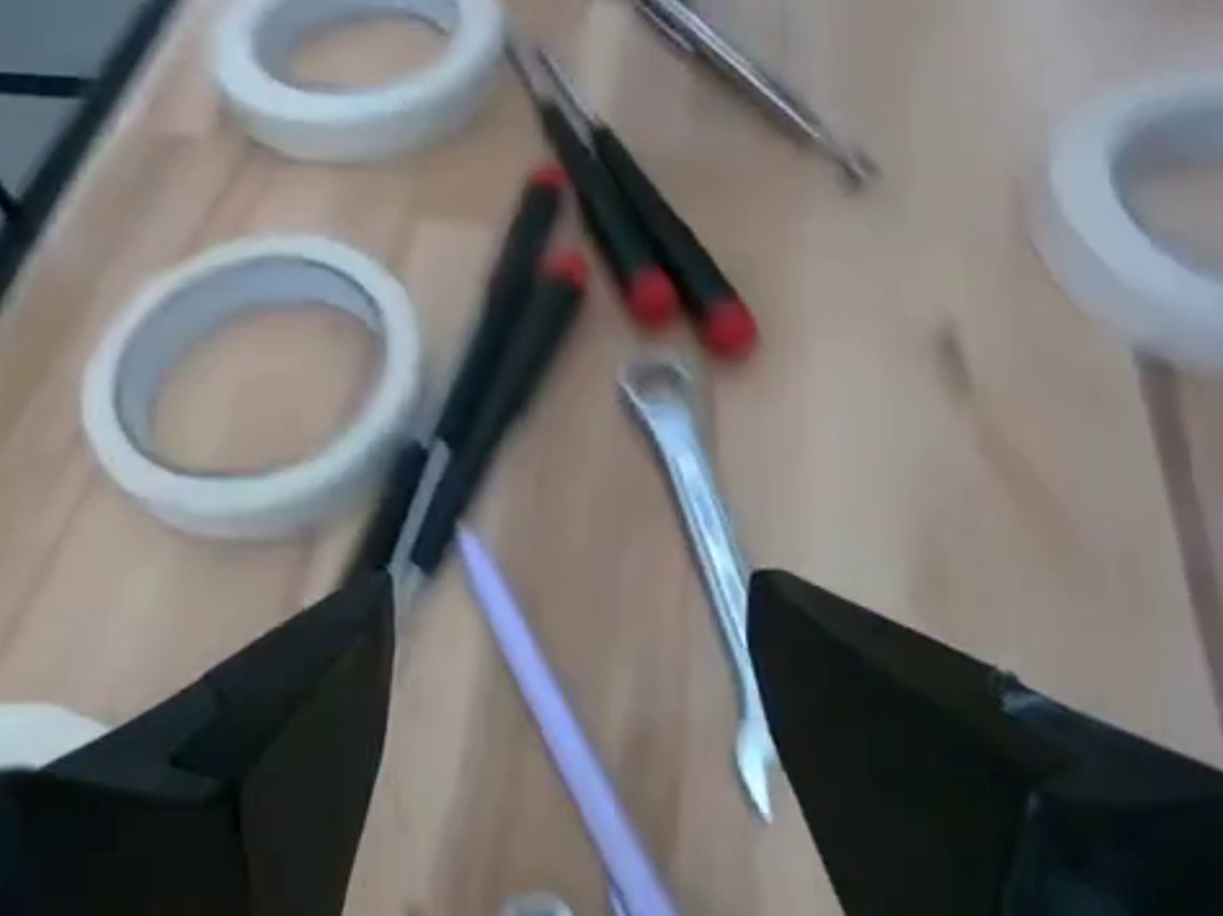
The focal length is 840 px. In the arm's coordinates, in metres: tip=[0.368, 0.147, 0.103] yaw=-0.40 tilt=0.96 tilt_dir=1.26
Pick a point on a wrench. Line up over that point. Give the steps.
Wrench: at (659, 383)
Spot straight below the gripper: (593, 775)
Error right in the picture: about 0.026 m
Error up in the picture: about 0.111 m
Picture right, in the arm's axes = (cos(yaw), sin(yaw)) = (cos(-0.40), sin(-0.40)) = (0.921, -0.389)
Picture up, in the arm's axes = (-sin(yaw), cos(yaw)) = (0.389, 0.921)
Move = error right * picture right + error up * picture up = 0.026 * (0.921, -0.389) + 0.111 * (0.389, 0.921) = (0.067, 0.092) m
Goal = tip + move = (0.368, 0.147) + (0.067, 0.092) = (0.435, 0.239) m
Length of the move = sqrt(0.067^2 + 0.092^2) = 0.114 m
Already lined up (within 0.02 m)? 0.114 >= 0.02, so no
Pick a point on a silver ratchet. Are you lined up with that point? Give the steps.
Silver ratchet: at (847, 156)
Spot straight below the gripper: (593, 775)
Error right in the picture: about 0.099 m
Error up in the picture: about 0.202 m
Picture right, in the arm's axes = (cos(yaw), sin(yaw)) = (cos(-0.40), sin(-0.40)) = (0.921, -0.389)
Picture up, in the arm's axes = (-sin(yaw), cos(yaw)) = (0.389, 0.921)
Move = error right * picture right + error up * picture up = 0.099 * (0.921, -0.389) + 0.202 * (0.389, 0.921) = (0.170, 0.148) m
Goal = tip + move = (0.368, 0.147) + (0.170, 0.148) = (0.538, 0.295) m
Length of the move = sqrt(0.170^2 + 0.148^2) = 0.225 m
Lined up (within 0.02 m)? 0.225 >= 0.02, so no
